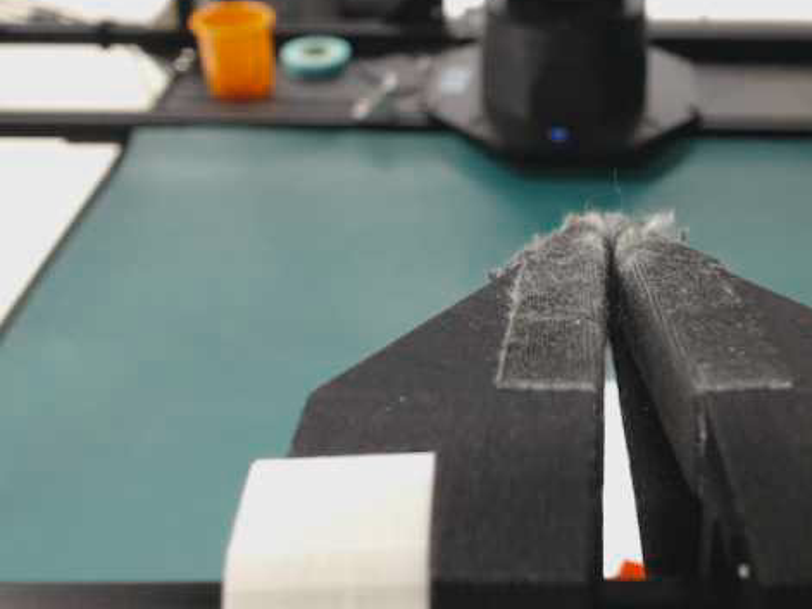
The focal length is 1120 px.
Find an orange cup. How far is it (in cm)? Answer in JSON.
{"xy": [233, 43], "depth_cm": 81.6}
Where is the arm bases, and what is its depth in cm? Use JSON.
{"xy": [568, 40], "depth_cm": 74.0}
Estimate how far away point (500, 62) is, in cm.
77.1
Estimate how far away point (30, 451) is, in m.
0.522
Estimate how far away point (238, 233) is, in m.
0.693
